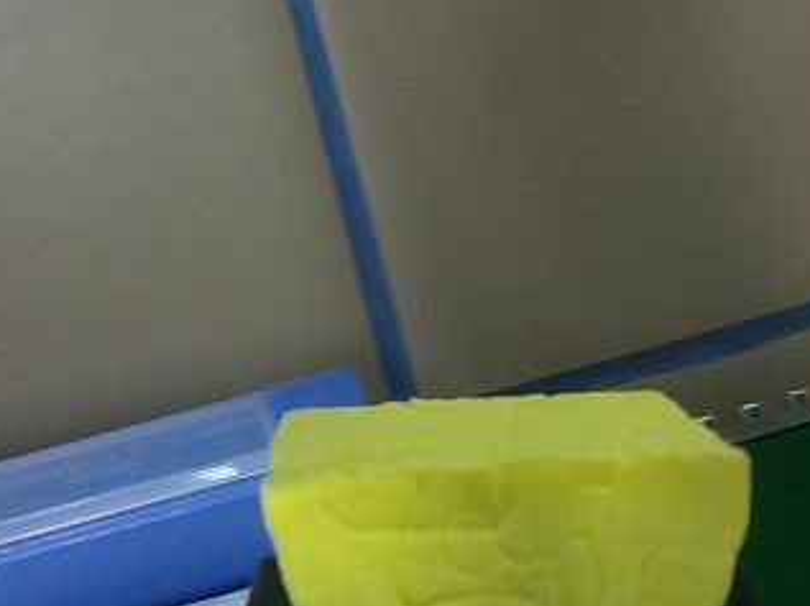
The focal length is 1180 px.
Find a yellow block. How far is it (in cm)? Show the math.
Position in the image: (507, 566)
Opposite edges: (295, 602), (721, 602)
Size in the image = 721 - 295 = 426 px
Actual size ≈ 4.8 cm
Distance = focal length · actual size / size in the image = 1180 · 4.8 / 426 = 13.3 cm
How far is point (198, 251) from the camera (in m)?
0.407
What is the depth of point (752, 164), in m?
0.422
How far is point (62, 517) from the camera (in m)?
0.310
